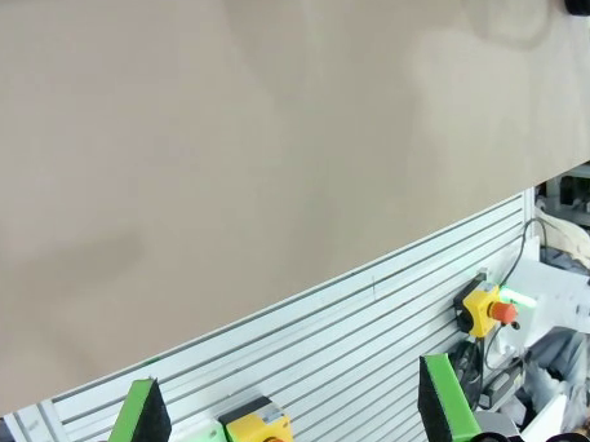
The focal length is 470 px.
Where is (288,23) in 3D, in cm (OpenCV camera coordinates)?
(-0.5, -17.1, 38.3)

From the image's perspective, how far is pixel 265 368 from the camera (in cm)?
59.7

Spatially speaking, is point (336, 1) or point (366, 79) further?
point (366, 79)

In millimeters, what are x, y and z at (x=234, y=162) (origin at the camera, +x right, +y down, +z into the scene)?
(-48, -47, 371)

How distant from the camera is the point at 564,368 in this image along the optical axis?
224.9 centimetres

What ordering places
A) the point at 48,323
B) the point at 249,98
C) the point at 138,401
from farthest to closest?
the point at 249,98 → the point at 48,323 → the point at 138,401

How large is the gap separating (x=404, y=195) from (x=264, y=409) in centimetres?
32.0

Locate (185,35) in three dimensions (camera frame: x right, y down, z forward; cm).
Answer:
(-8.2, -14.2, 33.1)

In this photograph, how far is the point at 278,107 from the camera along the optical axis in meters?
0.390

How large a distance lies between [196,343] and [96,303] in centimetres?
23.4

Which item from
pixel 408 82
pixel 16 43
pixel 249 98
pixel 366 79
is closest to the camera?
pixel 16 43

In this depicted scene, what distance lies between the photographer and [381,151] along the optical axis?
0.469m

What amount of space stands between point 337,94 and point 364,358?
1.454 ft

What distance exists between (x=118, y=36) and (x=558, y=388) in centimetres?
238.1

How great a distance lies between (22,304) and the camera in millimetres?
284

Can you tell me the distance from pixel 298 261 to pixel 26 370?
9.87 inches

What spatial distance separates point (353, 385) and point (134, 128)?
54.8 cm

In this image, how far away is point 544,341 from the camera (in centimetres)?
240.8

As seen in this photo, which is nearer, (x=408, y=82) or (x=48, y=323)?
(x=48, y=323)

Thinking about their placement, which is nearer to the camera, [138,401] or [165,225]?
[138,401]

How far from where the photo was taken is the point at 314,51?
40.3 cm

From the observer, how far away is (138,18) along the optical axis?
30.7cm

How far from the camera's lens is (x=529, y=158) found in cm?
67.2
